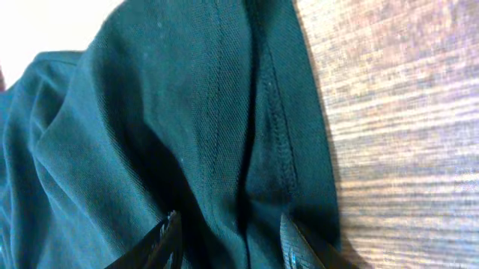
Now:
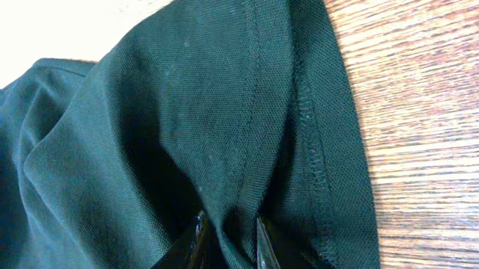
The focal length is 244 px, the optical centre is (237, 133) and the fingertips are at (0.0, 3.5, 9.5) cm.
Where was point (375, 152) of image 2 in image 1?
[332, 110]
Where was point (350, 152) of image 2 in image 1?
[309, 114]
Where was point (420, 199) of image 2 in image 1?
[373, 151]
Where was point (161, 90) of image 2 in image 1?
[141, 70]
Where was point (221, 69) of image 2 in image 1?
[190, 45]
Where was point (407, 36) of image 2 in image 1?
out of view
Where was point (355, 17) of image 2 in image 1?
out of view
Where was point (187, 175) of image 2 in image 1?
[169, 149]
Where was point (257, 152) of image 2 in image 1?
[227, 120]
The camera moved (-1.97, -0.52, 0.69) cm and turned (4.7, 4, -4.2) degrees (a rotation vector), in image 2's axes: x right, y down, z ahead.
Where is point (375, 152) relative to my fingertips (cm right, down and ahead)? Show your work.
In image 1: (332, 110)
Lens distortion: small
With the camera's turn undone = (332, 110) rotated by (-4.7, -4, 4.2) degrees = (313, 137)
Shift in x = 313 − 375 = -62 px
Pixels from centre = 313 − 237 = 76 px
Depth = (focal length × move right − pixels from centre × move ahead) ÷ shift = (244 × (-1.97) − 76 × 0.69) ÷ (-62) = (-480.68 − 52.44) ÷ (-62) = -533.12 ÷ (-62) = 8.6 cm
Right of the camera = (x − centre x) × depth ÷ focal length = (375 − 237) × 8.6 ÷ 244 = 4.9 cm
Down from the camera = (y − centre y) × depth ÷ focal length = (152 − 133) × 8.6 ÷ 244 = 0.7 cm
From the fingertips = (right, down, depth) − fingertips = (4.9, 0.7, 8.6) − (0.0, 3.5, 9.5) = (4.9, -2.8, -0.9) cm
Would closing now pinch that exact spot? no
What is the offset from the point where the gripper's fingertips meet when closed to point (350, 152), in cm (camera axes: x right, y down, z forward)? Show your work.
In image 1: (309, 114)
Lens distortion: small
With the camera's turn undone = (309, 114) rotated by (-4.7, -4, 4.2) degrees = (291, 139)
Shift in x = 291 − 350 = -59 px
Pixels from centre = 291 − 237 = 54 px
Depth = (focal length × move right − pixels from centre × move ahead) ÷ shift = (244 × (-1.97) − 54 × 0.69) ÷ (-59) = (-480.68 − 37.26) ÷ (-59) = -517.94 ÷ (-59) = 8.8 cm
Right of the camera = (x − centre x) × depth ÷ focal length = (350 − 237) × 8.8 ÷ 244 = 4.1 cm
Down from the camera = (y − centre y) × depth ÷ focal length = (152 − 133) × 8.8 ÷ 244 = 0.7 cm
From the fingertips = (right, down, depth) − fingertips = (4.1, 0.7, 8.8) − (0.0, 3.5, 9.5) = (4.1, -2.8, -0.7) cm
Would closing now pinch that exact spot? no
